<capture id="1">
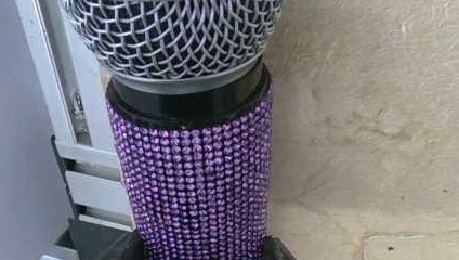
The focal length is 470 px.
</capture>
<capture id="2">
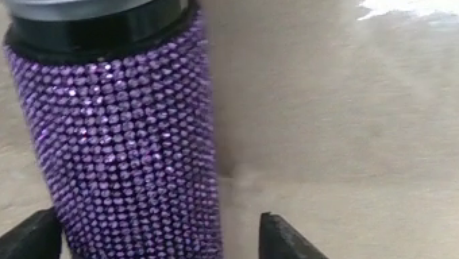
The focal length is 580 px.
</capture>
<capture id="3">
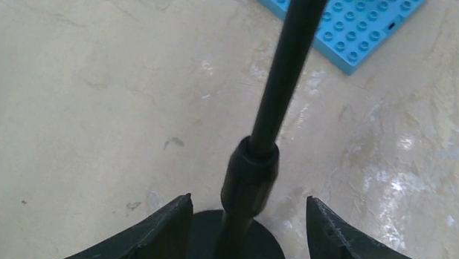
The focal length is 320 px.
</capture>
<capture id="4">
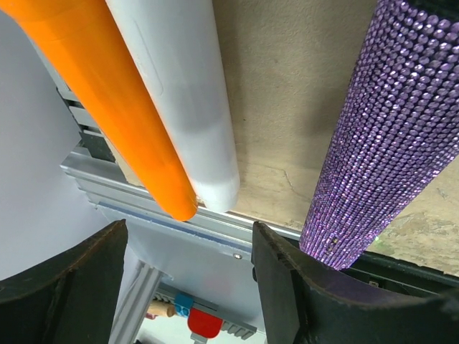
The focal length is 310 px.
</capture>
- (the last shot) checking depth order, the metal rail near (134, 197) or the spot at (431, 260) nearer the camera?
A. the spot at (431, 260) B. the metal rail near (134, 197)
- A
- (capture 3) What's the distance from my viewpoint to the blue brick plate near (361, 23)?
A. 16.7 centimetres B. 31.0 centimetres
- B
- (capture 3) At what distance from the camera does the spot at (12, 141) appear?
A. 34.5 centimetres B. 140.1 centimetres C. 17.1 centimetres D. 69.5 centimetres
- A
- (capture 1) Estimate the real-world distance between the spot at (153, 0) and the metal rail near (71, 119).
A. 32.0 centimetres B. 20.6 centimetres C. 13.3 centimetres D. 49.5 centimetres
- C
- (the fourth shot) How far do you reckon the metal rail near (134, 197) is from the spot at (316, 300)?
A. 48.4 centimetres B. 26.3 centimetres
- B
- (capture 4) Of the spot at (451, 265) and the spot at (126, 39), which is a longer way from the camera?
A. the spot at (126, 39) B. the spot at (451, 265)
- B
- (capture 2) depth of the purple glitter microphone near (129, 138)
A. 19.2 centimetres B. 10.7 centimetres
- B
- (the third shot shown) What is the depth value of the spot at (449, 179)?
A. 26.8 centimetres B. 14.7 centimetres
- A
